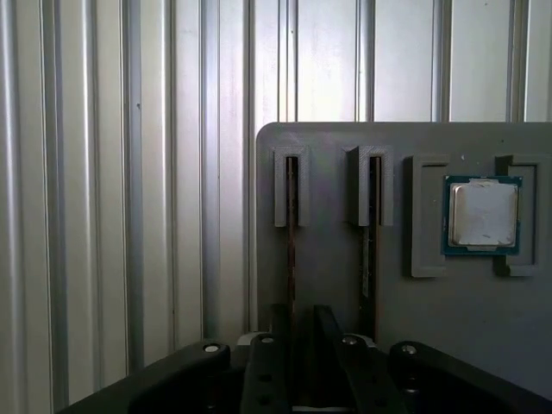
Q: Let me know the depth of the gray holder tray at (336, 172).
A) 16.7 centimeters B) 34.0 centimeters C) 23.8 centimeters
A: A
Q: Let me know the depth of the processor chip at (483, 215).
A) 26.6 centimeters B) 15.6 centimeters
A: B
Q: Let me know the depth of the surface at (394, 96).
A) 26.1 centimeters B) 11.5 centimeters C) 39.3 centimeters D) 17.3 centimeters
A: D
Q: Let me know the depth of the surface at (31, 328).
A) 5.0 centimeters B) 17.8 centimeters C) 33.4 centimeters D) 9.5 centimeters
A: B
Q: Let me know the depth of the surface at (291, 62).
A) 36.8 centimeters B) 17.3 centimeters
A: B
Q: Let me know the depth of the surface at (496, 254).
A) 9.4 centimeters B) 16.1 centimeters C) 27.5 centimeters
A: B
Q: Less than 20 centimeters between the lens and the surface at (428, 313)?
A) Yes B) No
A: A
